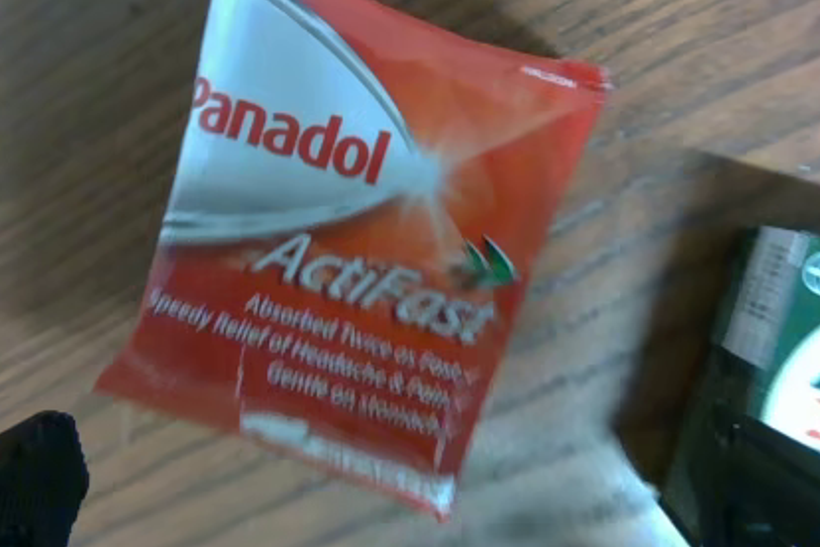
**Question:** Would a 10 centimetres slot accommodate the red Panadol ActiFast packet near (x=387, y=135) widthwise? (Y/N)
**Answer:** Y.

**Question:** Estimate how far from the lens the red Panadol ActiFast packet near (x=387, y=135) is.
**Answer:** 111 millimetres.

